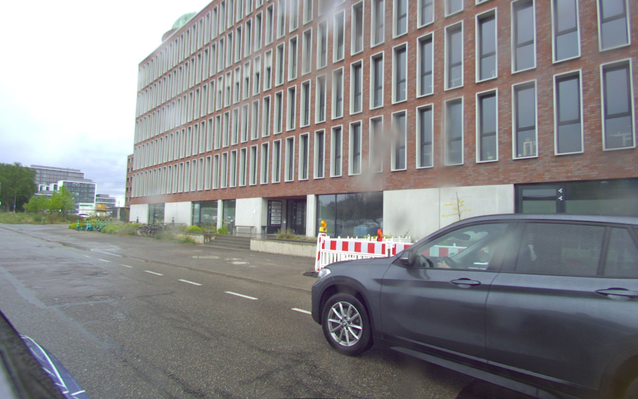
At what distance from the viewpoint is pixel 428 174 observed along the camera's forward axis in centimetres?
1537

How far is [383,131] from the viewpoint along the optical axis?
20.4 m

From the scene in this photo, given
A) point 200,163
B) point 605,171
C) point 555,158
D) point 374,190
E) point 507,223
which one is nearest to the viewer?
point 507,223

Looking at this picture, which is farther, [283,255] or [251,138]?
[251,138]

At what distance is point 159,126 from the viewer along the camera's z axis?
124ft

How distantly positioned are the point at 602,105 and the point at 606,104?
0.31 feet

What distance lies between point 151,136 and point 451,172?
35.9 metres

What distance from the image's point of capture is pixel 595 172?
11.3 meters

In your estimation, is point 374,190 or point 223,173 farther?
point 223,173

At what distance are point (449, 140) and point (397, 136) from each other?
8.90ft

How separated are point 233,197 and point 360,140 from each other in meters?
11.2

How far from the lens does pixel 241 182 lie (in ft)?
85.4

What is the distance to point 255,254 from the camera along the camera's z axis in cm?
1522

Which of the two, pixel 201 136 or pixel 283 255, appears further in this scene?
pixel 201 136

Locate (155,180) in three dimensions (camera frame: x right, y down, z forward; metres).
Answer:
(-18.21, -2.02, 38.03)

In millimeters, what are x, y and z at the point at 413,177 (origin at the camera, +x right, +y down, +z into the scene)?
(4759, -995, 15868)

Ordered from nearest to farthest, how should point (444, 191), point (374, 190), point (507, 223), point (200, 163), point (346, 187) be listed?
point (507, 223)
point (444, 191)
point (374, 190)
point (346, 187)
point (200, 163)

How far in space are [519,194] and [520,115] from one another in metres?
3.08

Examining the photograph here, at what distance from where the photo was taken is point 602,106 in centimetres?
1128

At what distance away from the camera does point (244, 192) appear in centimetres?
2550

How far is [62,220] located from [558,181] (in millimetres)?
64190

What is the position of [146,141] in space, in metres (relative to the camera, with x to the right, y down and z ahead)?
(-20.55, -6.79, 40.56)

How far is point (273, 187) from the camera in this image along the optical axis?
23124 millimetres
